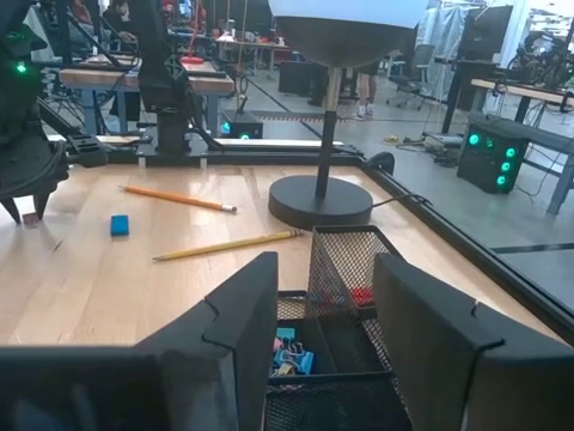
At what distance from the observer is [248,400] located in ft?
0.225

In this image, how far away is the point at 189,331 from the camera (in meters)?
0.064

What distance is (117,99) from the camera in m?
1.845

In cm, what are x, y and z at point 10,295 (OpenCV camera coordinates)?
(-25.2, 7.2, 35.3)

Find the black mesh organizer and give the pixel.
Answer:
[335,314]

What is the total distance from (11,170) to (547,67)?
11.292 feet

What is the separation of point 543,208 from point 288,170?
2.738 metres

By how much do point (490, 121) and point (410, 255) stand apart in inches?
119.99

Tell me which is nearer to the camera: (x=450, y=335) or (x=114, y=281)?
(x=450, y=335)

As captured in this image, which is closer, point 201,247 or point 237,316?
point 237,316

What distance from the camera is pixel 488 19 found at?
3.329 m

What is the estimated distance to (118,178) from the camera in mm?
628

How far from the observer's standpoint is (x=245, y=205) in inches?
22.57

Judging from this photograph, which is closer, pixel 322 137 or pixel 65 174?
pixel 65 174

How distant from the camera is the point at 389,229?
0.536 metres

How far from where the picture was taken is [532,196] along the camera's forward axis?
298.2 cm

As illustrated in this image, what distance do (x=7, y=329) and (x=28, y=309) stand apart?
1.04 inches

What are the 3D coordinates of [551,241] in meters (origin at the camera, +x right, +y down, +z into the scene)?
(1.577, 0.153, 2.319)
